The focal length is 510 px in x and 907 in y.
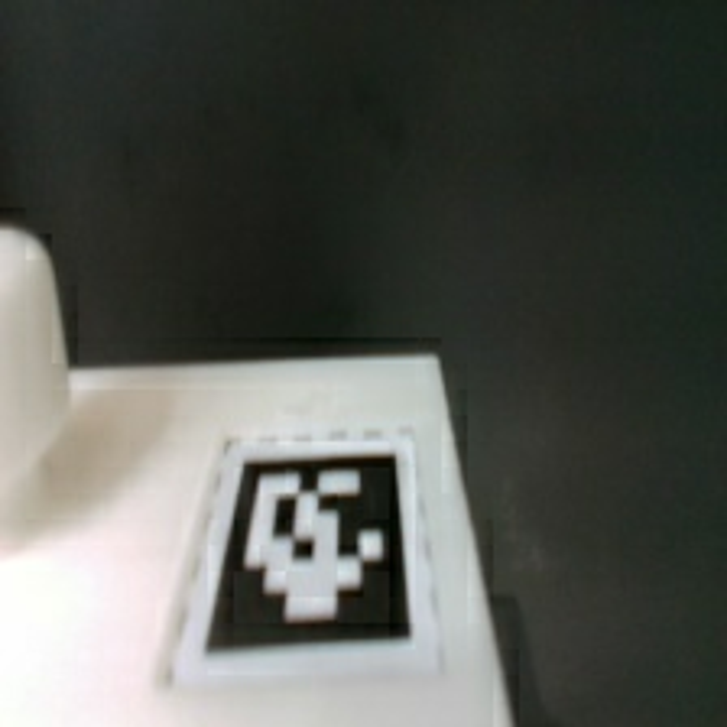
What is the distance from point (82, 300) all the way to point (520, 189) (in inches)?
4.61

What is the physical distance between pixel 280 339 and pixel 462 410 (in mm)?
52

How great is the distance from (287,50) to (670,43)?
94mm

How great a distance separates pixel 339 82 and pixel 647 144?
7.9 centimetres

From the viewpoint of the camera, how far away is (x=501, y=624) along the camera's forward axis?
0.531 feet

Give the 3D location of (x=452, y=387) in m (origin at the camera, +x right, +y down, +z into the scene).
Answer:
(0.024, 0.005, 0.144)

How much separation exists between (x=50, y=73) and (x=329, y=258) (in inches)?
2.85

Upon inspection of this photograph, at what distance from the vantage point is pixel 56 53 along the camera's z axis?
12.5 cm

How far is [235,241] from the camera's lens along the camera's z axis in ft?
0.442

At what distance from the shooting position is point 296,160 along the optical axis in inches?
5.14

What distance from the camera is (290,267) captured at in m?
0.136

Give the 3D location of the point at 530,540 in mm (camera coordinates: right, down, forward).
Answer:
(49, 31, 156)

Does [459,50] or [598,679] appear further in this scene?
[598,679]

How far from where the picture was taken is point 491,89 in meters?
0.128

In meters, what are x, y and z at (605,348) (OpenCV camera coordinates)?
(0.066, -0.001, 0.143)

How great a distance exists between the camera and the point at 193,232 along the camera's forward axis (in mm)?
134

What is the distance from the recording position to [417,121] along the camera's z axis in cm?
12.9

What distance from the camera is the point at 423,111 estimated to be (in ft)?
0.422

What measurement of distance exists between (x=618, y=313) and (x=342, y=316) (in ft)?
0.248
